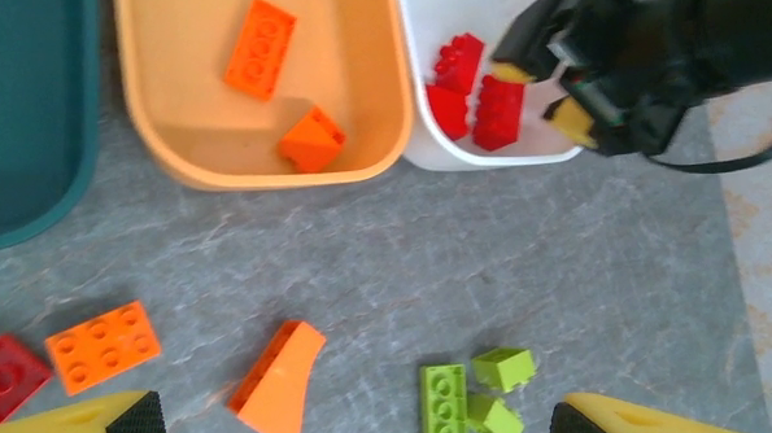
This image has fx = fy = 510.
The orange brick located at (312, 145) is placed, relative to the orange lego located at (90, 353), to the right in this shot.
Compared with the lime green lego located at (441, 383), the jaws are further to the left in the image.
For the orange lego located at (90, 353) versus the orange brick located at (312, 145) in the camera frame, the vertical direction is down.
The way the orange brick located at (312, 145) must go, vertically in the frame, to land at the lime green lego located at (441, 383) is down.
